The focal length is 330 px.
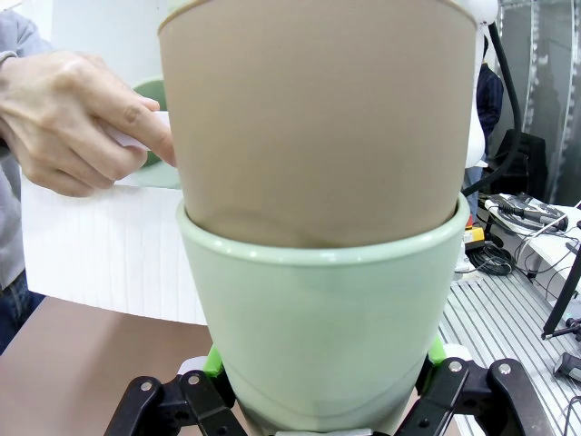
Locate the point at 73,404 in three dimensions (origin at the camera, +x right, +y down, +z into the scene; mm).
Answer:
(-261, 197, 281)

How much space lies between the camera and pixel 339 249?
2.50 inches

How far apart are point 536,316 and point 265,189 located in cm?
85.3

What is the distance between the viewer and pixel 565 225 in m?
0.822

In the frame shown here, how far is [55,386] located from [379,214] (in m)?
0.436

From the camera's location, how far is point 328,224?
0.063 m

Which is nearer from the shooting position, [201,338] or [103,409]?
[103,409]

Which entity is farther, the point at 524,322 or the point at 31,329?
the point at 524,322

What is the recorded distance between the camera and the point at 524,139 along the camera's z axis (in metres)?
2.186

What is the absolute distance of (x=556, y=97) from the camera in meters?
2.137

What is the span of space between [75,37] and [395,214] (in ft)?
7.515

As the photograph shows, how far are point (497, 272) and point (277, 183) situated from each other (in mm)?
951

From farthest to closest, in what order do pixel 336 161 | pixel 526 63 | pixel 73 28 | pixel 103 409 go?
1. pixel 526 63
2. pixel 73 28
3. pixel 103 409
4. pixel 336 161

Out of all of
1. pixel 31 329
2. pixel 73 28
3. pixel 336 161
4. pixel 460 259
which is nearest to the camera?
pixel 336 161

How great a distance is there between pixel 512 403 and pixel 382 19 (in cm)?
9.8

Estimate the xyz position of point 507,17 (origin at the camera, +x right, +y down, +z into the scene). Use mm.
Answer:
(2288, -2365, 2485)

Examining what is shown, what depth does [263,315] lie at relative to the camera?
0.071 metres

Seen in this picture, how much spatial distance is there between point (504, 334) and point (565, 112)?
2742 mm

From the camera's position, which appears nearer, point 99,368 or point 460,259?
point 99,368

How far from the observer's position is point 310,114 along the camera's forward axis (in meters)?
0.055

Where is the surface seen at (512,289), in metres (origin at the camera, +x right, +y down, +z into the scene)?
(0.574, 0.146, 0.743)

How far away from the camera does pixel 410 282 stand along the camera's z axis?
6.8 cm

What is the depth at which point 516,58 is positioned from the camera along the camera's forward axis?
2560 millimetres
